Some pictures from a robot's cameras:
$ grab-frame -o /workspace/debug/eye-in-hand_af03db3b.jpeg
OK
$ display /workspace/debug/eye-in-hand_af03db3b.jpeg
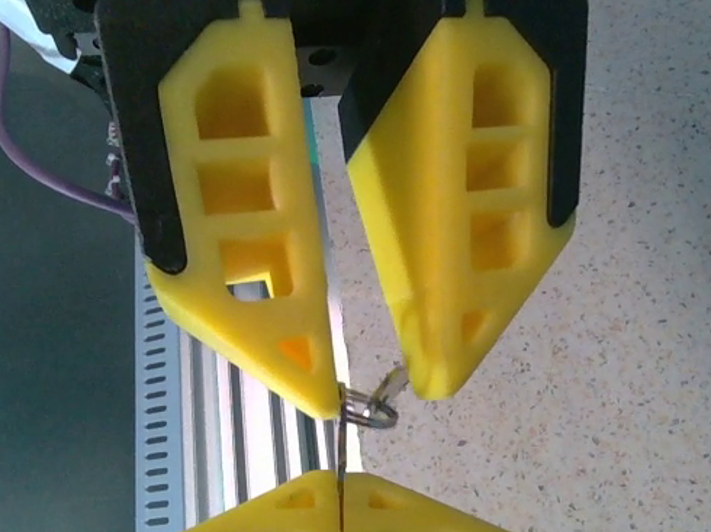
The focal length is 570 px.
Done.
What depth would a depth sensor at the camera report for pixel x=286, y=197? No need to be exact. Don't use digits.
eight centimetres
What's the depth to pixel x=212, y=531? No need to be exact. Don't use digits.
seven centimetres
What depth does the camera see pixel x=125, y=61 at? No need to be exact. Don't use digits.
eight centimetres
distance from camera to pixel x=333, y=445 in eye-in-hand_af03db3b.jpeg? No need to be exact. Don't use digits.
thirty-five centimetres
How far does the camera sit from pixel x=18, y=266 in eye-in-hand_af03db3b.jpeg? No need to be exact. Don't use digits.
forty-eight centimetres
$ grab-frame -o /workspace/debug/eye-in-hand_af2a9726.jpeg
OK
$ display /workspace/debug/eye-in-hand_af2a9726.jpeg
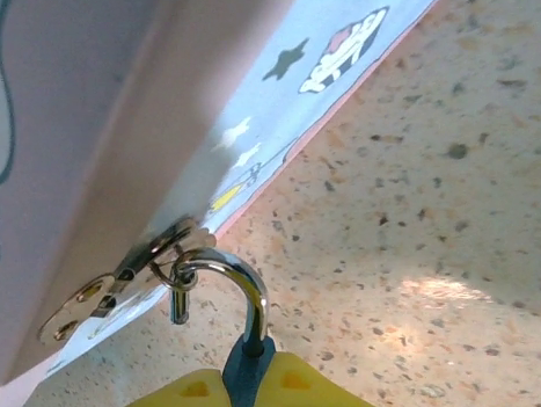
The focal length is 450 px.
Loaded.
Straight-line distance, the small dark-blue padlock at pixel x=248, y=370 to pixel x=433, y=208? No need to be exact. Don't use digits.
five centimetres
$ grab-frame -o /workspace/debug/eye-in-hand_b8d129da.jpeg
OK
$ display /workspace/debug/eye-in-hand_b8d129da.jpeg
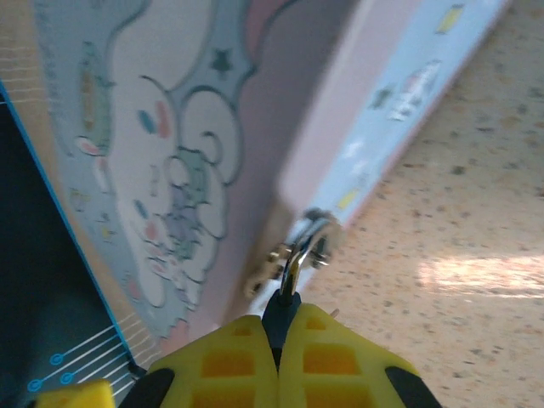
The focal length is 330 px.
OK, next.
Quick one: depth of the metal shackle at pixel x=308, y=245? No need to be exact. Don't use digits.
ten centimetres
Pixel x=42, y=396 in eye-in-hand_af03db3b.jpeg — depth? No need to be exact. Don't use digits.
forty-three centimetres
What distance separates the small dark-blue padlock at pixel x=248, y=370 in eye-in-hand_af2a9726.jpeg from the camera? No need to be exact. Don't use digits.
nine centimetres
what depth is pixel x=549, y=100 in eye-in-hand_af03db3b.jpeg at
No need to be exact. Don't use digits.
ten centimetres
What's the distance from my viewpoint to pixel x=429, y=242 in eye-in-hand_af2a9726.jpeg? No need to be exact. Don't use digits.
ten centimetres
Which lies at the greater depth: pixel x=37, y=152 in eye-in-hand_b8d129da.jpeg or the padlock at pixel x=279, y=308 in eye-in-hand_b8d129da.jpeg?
pixel x=37, y=152 in eye-in-hand_b8d129da.jpeg
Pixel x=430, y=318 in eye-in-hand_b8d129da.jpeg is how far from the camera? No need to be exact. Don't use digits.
fourteen centimetres
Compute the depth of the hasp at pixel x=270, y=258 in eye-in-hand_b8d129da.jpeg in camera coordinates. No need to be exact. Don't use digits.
nine centimetres
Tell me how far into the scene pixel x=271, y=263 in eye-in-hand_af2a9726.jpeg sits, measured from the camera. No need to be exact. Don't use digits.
thirteen centimetres
